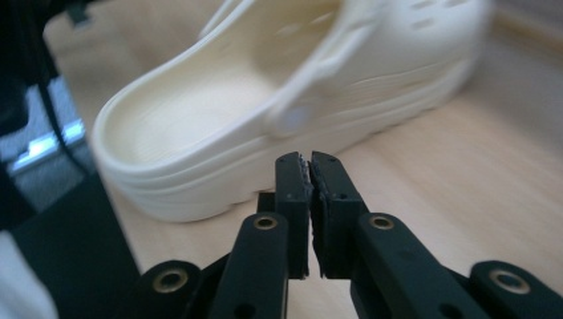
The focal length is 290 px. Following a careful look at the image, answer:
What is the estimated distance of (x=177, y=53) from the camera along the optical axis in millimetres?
264

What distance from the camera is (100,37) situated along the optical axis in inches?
11.31

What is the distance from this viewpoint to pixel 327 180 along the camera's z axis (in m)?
0.09

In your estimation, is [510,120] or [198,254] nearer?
[198,254]

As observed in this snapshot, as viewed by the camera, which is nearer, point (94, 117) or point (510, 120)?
point (510, 120)

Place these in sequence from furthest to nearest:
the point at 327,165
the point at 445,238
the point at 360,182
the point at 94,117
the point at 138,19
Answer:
the point at 138,19 → the point at 94,117 → the point at 360,182 → the point at 445,238 → the point at 327,165

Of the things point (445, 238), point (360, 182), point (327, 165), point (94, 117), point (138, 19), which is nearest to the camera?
point (327, 165)

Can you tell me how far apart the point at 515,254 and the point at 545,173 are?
0.06 metres

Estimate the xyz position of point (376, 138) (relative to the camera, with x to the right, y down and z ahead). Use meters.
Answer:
(0.065, -0.014, 0.198)

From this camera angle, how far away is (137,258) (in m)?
0.16

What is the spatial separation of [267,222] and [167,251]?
0.375 feet

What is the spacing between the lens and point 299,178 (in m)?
0.09

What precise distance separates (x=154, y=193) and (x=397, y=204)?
0.14 m

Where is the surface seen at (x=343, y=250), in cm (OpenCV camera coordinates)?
(1.6, 2.4, 7.6)

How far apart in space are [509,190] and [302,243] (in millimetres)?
160

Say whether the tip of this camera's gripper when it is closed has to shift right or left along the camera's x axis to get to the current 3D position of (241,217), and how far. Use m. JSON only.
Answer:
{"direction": "left", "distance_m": 0.033}

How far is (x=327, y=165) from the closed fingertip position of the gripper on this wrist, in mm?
19

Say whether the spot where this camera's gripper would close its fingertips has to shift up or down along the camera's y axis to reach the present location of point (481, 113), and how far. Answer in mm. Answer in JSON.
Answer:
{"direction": "up", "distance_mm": 39}

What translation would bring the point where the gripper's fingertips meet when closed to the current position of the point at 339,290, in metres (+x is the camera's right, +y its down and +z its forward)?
(0.021, 0.060, 0.033)

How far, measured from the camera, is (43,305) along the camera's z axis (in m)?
0.16

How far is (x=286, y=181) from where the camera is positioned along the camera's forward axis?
0.09 meters

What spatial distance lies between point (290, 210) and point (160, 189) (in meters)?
0.10

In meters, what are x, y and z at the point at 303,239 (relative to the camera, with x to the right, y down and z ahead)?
(0.006, 0.022, 0.077)

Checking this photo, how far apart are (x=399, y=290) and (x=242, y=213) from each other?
13.1 centimetres

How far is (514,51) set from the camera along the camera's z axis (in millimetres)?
240

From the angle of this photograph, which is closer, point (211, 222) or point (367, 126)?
point (211, 222)

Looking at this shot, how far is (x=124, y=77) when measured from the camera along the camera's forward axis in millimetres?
251
